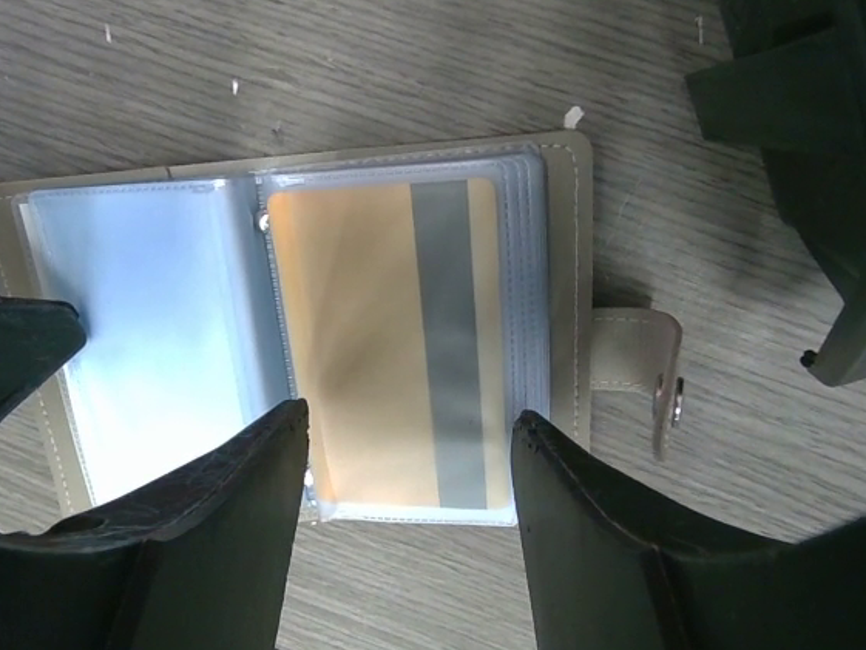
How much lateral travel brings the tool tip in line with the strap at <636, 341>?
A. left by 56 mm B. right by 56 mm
B
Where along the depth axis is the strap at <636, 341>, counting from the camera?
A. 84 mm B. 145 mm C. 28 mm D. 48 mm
B
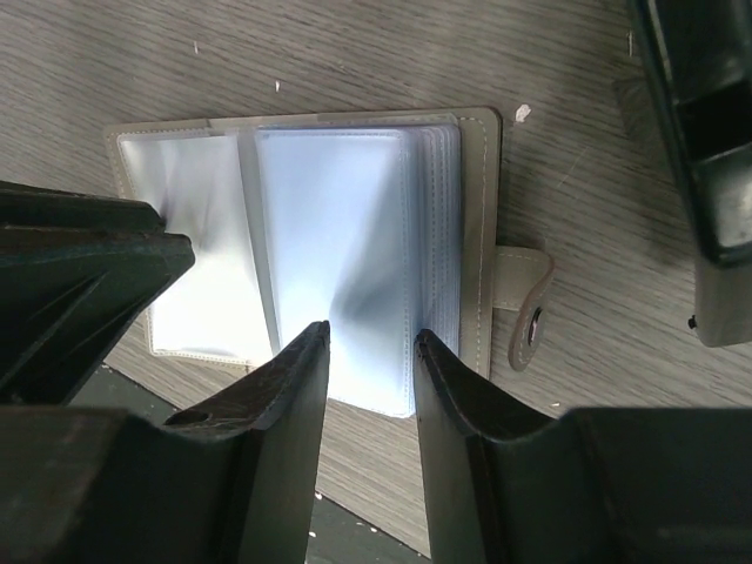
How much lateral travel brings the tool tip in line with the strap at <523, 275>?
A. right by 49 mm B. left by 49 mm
A
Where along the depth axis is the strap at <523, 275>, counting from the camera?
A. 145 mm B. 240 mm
A
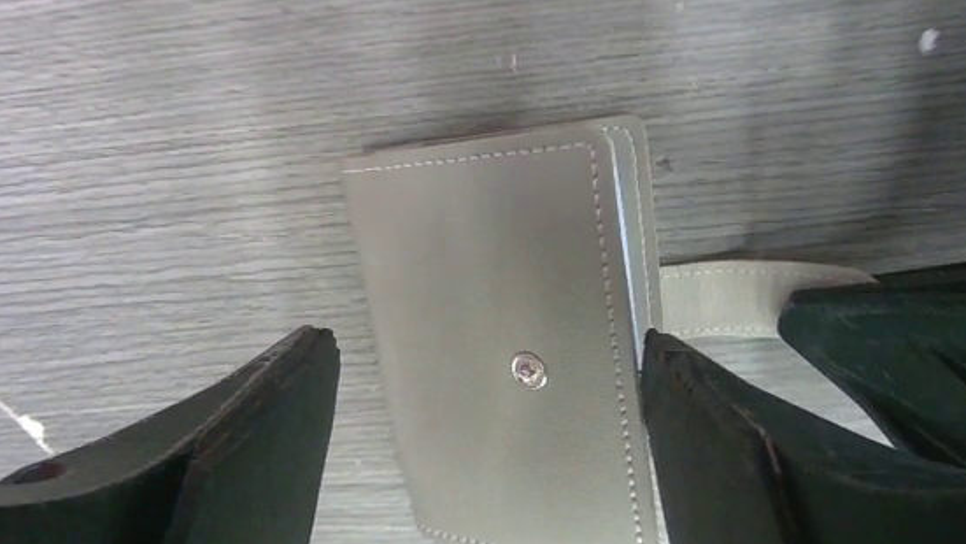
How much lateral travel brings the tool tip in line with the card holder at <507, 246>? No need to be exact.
Right by 5 mm
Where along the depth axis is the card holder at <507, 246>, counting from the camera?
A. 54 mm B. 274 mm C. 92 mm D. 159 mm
D
